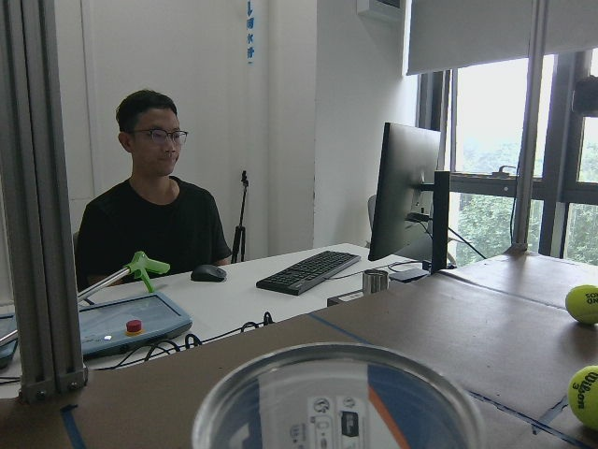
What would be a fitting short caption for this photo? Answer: Man working at an office desk
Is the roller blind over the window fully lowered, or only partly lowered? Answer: Only partly lowered
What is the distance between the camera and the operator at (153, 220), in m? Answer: approx. 1.38 metres
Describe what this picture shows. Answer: A man in glasses and a black T-shirt sits at a white desk with a monitor, keyboard and mouse, while a brown work surface in the foreground holds a round metal-rimmed object and two tennis balls.
